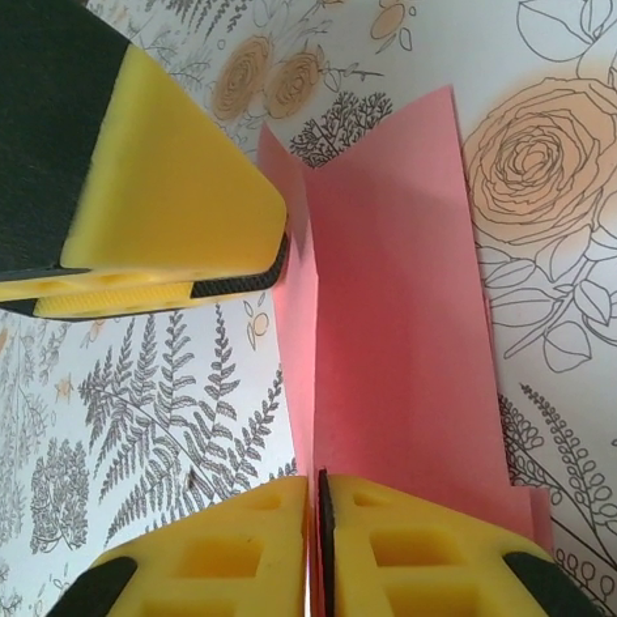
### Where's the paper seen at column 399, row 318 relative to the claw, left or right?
For the paper seen at column 399, row 318, it's right.

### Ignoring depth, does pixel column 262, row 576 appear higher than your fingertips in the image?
No.

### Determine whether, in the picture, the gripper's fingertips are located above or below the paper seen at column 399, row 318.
In the picture, the gripper's fingertips are below the paper seen at column 399, row 318.

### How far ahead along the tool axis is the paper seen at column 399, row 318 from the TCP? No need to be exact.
0.04 m.

